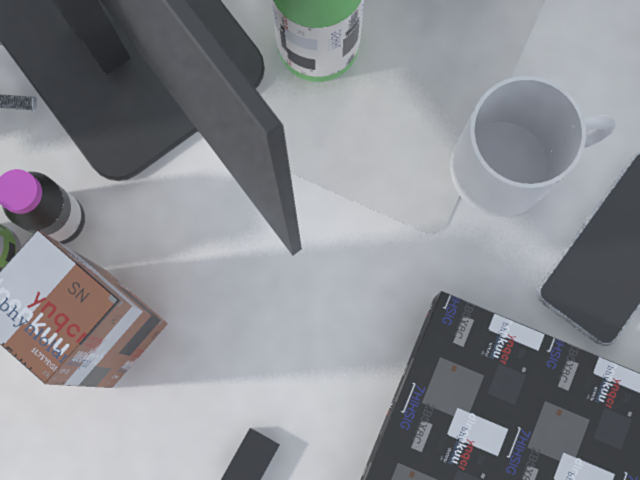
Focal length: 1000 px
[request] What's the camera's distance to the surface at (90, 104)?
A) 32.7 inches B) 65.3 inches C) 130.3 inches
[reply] A
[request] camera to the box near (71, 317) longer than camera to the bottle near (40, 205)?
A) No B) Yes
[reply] A
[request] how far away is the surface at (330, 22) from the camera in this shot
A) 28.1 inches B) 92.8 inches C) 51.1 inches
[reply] A
